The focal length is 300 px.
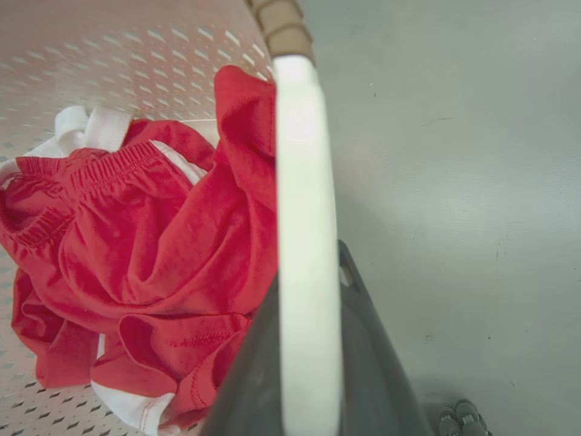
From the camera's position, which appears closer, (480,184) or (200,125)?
(480,184)

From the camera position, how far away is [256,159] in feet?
0.52

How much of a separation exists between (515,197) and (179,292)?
206mm

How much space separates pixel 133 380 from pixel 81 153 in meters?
0.14

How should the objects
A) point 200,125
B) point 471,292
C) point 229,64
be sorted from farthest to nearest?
point 200,125 > point 471,292 > point 229,64

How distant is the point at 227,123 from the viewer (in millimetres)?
143

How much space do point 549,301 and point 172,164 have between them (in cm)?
24.2

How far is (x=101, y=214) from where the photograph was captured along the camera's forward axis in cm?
17.7

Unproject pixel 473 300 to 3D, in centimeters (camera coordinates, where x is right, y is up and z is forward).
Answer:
(11.9, -5.4, 17.8)

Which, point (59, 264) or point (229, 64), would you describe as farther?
point (59, 264)

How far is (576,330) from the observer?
0.15 metres

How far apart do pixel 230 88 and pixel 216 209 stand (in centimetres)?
6.5

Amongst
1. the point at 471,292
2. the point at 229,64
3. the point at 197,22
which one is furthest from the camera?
the point at 471,292

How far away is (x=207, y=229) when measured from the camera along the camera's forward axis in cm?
17.0

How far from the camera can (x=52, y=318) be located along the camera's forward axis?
0.796 feet

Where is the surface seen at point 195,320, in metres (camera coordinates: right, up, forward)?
(-0.052, -0.057, 0.170)

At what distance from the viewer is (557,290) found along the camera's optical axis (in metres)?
0.16

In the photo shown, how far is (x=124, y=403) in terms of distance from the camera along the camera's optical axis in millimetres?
179

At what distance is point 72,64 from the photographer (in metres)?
0.17

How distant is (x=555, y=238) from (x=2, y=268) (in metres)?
0.39

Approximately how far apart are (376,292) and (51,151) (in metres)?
0.26

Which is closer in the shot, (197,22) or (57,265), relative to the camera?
(197,22)

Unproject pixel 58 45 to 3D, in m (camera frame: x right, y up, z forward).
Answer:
(-0.109, 0.081, 0.156)
